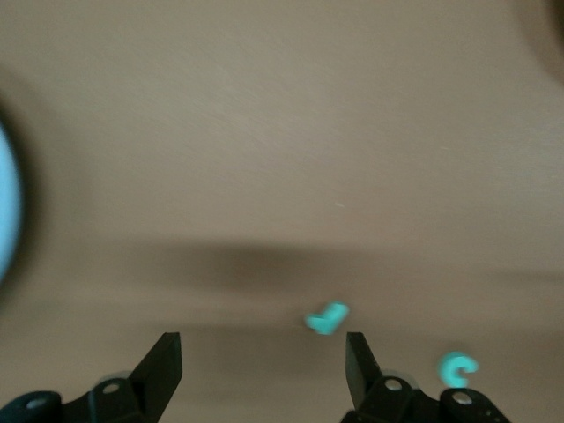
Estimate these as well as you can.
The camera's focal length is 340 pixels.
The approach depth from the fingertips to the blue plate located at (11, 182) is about 33 mm.
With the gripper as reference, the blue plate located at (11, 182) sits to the left.
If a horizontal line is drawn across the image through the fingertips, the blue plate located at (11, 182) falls above it.
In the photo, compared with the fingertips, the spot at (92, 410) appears lower.
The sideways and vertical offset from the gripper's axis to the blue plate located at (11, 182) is 144 mm to the left and 78 mm up.
